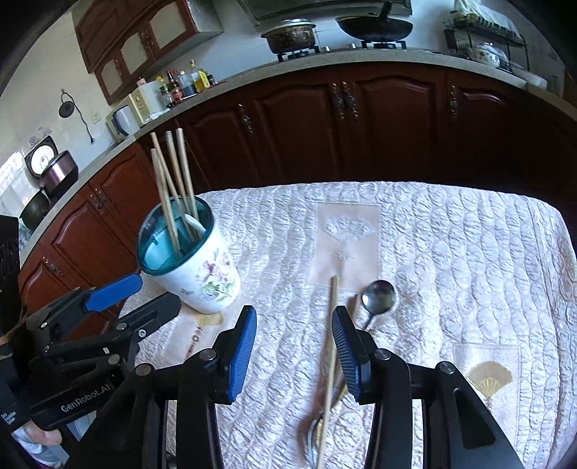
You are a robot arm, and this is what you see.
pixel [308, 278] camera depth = 30.0 centimeters
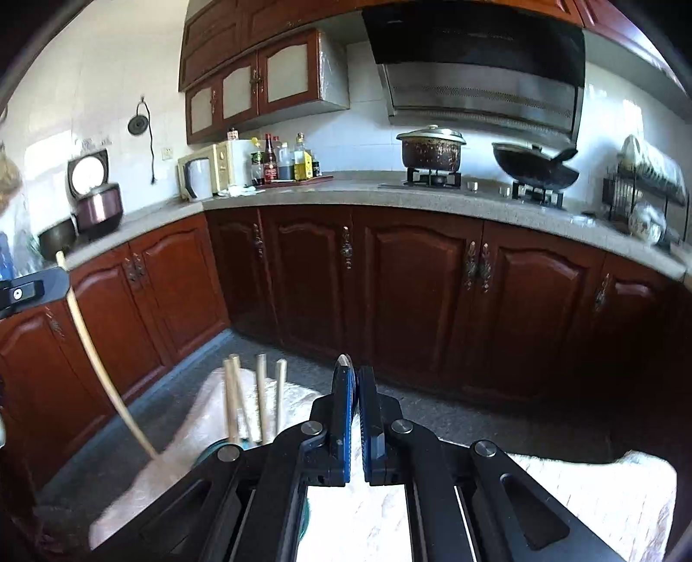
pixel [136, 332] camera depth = 89.2 centimeters
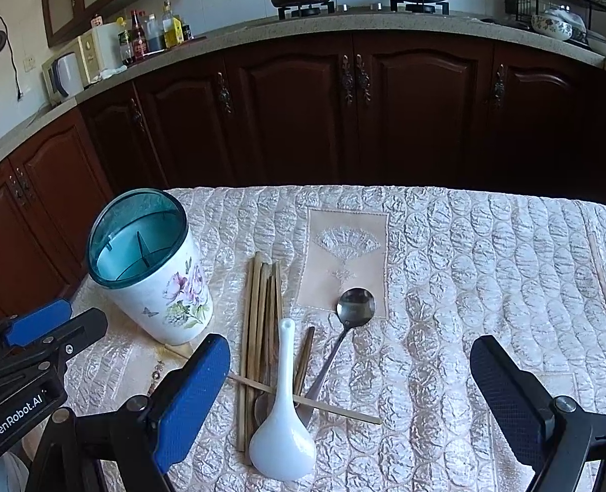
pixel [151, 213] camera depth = 32.3 centimeters
